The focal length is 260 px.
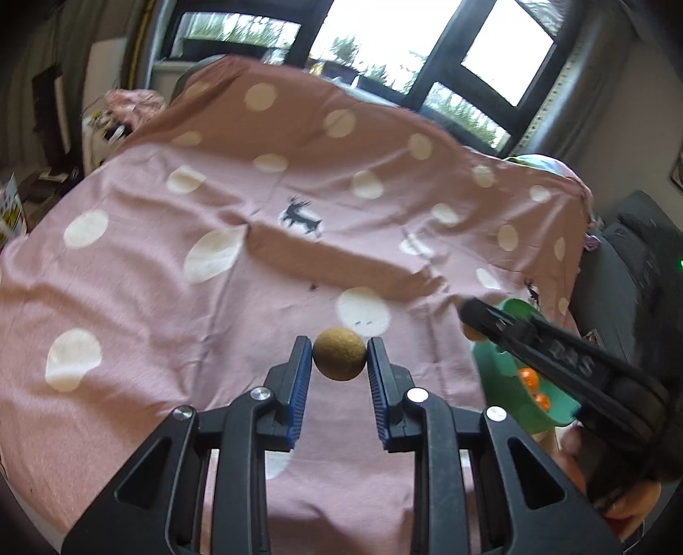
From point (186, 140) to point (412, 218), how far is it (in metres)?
0.512

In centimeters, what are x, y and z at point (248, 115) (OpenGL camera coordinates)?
(-20.4, 35.6, -46.4)

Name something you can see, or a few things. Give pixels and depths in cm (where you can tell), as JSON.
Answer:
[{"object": "brown fruit", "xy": [340, 353], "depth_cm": 11.6}, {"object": "pink spotted cloth", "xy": [179, 265], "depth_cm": 24.2}, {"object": "windows", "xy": [384, 38]}]

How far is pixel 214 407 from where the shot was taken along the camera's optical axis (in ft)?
0.564

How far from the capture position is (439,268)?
43.1cm

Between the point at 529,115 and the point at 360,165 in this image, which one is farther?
the point at 529,115

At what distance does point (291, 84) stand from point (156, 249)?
1.523 feet

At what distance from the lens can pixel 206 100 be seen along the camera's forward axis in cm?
42.1

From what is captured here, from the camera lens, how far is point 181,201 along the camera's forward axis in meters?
0.301

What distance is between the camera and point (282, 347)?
0.789ft

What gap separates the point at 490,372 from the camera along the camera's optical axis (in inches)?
9.75

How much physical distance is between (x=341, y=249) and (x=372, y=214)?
0.581 ft

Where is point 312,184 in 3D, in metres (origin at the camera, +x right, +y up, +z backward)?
(-0.055, 0.178, -0.466)

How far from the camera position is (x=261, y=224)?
0.294 m

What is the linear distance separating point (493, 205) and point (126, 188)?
31.21 inches

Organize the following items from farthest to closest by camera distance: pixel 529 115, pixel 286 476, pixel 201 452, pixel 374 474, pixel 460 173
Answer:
1. pixel 529 115
2. pixel 460 173
3. pixel 374 474
4. pixel 286 476
5. pixel 201 452

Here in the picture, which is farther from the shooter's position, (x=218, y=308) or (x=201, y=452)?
(x=218, y=308)

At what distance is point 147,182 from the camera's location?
11.92 inches
